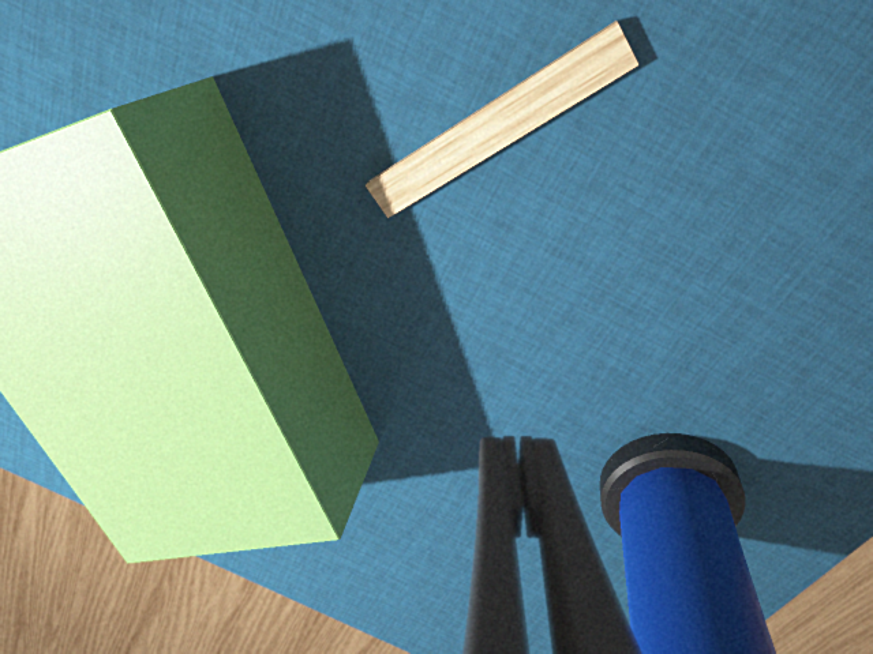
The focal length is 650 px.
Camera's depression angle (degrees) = 59
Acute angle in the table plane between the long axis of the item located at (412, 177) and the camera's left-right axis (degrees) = 34
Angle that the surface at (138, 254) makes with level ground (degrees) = 0
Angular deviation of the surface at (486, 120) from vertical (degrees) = 90
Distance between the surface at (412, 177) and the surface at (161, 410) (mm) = 189
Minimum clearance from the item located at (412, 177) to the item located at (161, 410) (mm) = 64
